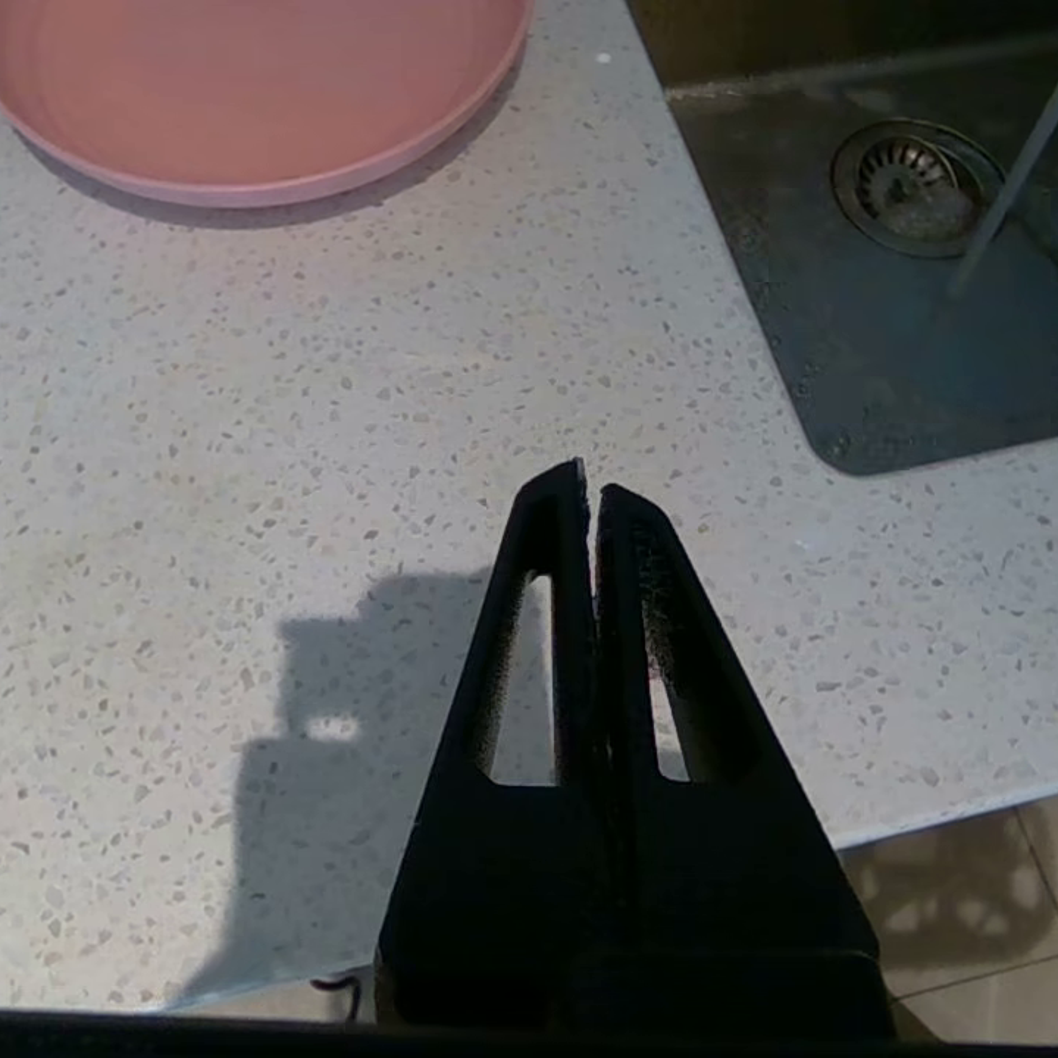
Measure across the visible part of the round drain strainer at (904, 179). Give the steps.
True span ~ 10.3 cm
Endpoints: (845, 142), (976, 224)
Span in the image = sqrt((976 - 845)**2 + (224 - 142)**2) = 155 px
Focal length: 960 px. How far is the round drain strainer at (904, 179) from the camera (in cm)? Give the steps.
Depth = focal length * true span / span in the image = 960 * 10.3 / 155 = 63.8 cm
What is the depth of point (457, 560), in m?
0.277
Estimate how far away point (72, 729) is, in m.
0.256
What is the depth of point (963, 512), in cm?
28.7
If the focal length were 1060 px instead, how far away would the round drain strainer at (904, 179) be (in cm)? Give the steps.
Depth = focal length * true span / span in the image = 1060 * 10.3 / 155 = 70.4 cm
